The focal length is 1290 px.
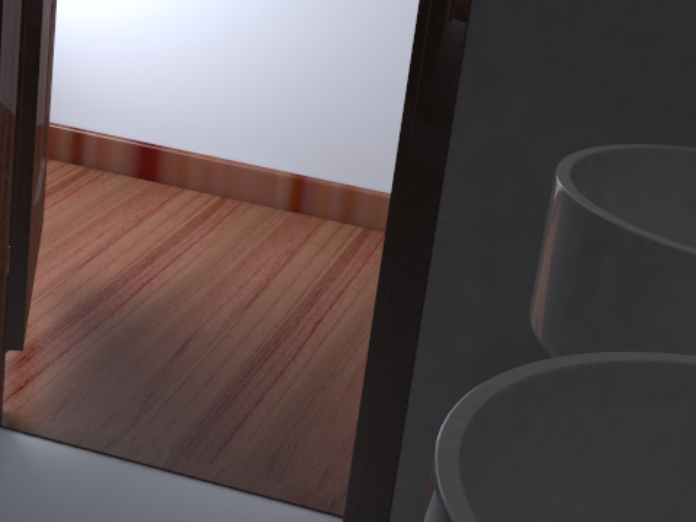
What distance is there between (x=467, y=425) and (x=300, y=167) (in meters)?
2.90

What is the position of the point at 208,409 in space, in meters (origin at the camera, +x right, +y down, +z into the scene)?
(-0.28, 0.29, 2.57)

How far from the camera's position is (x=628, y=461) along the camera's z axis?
96 centimetres

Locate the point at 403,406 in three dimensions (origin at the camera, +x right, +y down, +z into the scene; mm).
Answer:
(87, 227, 2047)

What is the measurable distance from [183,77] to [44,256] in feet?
2.54

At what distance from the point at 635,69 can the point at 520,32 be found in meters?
0.17

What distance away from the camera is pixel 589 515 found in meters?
0.97

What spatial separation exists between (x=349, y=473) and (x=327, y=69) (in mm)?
1474

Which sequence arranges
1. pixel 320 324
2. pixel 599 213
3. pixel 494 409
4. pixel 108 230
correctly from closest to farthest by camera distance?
pixel 494 409, pixel 599 213, pixel 320 324, pixel 108 230

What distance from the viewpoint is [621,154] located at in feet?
4.86

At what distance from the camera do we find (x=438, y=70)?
185 centimetres

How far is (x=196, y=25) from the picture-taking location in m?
3.63

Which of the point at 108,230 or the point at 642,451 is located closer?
the point at 642,451

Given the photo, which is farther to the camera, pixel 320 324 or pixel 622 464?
pixel 320 324

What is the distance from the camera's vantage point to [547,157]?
73.1 inches

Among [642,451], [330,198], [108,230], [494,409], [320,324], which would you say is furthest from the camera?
[330,198]

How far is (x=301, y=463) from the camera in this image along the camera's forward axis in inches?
95.6

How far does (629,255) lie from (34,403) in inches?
62.5

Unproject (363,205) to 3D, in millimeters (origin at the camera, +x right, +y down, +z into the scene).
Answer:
(45, -157, 3641)

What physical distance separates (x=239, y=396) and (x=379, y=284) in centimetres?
67

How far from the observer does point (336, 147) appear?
3632 mm

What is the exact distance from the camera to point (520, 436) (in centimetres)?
90

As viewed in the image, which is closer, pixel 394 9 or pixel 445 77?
pixel 445 77
